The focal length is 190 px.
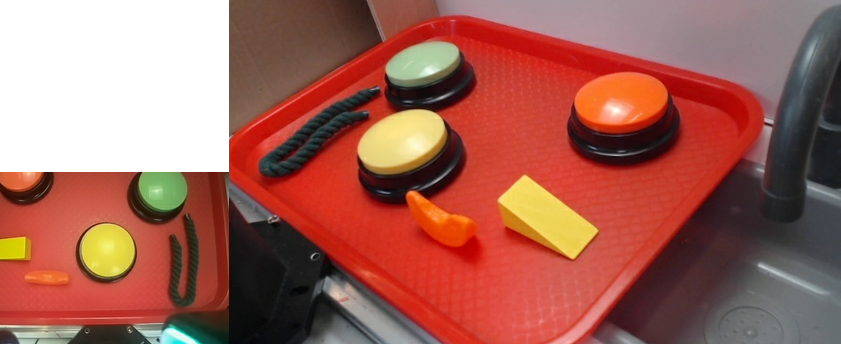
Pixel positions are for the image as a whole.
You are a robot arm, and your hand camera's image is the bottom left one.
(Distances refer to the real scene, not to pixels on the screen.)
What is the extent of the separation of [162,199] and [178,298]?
14.6cm

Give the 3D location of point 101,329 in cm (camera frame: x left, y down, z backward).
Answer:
(1.8, 10.1, -26.7)

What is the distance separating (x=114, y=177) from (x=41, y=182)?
0.12 meters

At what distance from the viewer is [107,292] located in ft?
0.95

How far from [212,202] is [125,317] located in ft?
0.76

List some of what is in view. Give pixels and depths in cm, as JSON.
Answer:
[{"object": "green button", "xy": [162, 188], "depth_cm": 27.8}, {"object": "red tray", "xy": [90, 201], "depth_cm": 30.6}]

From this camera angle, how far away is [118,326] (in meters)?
0.27

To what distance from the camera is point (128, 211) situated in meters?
0.31

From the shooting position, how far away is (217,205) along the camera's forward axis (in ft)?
1.05

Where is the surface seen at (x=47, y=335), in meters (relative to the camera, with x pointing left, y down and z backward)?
(0.101, 0.118, -0.276)

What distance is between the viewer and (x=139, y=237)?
30.8cm

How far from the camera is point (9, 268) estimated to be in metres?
0.28

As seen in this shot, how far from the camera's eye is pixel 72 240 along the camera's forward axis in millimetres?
294

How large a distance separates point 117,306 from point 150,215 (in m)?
0.14

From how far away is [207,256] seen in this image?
31.7 centimetres
